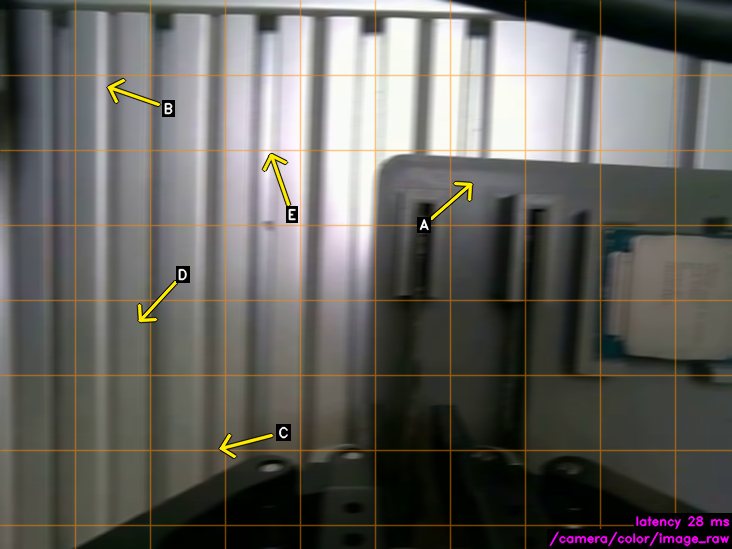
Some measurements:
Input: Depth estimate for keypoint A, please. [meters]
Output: Along the camera's viewing axis, keypoint A is 0.177 m out.
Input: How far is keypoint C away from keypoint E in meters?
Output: Keypoint C and keypoint E are 0.117 m apart.
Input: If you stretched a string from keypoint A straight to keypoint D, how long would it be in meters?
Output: The Euclidean distance from keypoint A to keypoint D measures 0.137 m.
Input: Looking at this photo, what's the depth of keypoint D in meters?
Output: Relative to the camera, keypoint D sits at a depth of 0.191 m.
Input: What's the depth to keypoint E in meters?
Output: From the viewpoint of this photo, keypoint E is 0.187 m away.
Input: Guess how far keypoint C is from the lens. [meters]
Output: Seen from the camera, keypoint C lies at a depth of 0.192 m.
